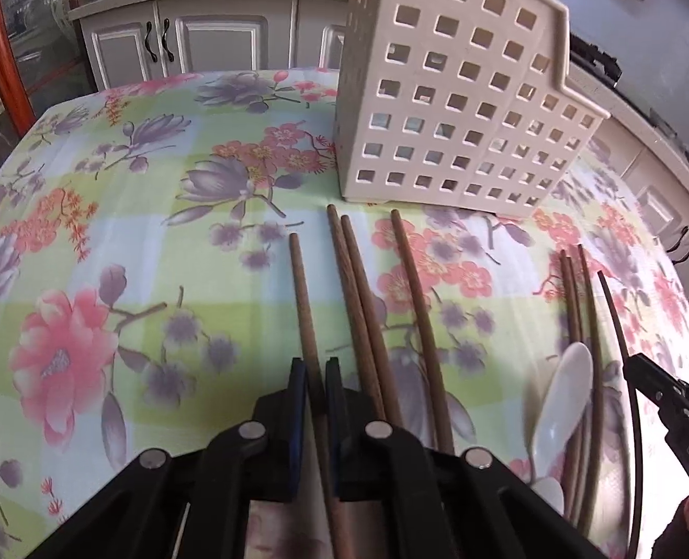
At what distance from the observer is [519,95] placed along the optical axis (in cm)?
12.2

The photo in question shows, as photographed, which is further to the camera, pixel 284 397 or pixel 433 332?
pixel 433 332

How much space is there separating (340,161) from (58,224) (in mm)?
190

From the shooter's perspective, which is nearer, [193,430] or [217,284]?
[193,430]

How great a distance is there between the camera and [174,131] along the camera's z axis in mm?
206

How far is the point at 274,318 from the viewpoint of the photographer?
5.59 inches

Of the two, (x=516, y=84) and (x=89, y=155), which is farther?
(x=89, y=155)

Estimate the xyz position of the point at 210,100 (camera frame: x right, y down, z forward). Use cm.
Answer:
(-11.4, -16.0, 23.5)

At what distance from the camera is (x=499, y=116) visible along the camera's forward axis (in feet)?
0.437

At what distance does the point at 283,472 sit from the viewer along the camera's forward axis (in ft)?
0.204

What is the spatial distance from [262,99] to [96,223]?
0.563 feet

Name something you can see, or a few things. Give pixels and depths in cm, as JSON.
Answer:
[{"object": "flowery tablecloth", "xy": [71, 270], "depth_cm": 13.4}]

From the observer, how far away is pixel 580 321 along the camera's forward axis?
16.8 centimetres

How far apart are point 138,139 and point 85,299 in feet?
0.466

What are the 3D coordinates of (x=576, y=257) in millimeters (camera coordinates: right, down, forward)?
(185, -19, 207)

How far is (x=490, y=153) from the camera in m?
0.155

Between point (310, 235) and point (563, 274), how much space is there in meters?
0.177

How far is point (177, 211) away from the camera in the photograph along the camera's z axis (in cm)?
16.5
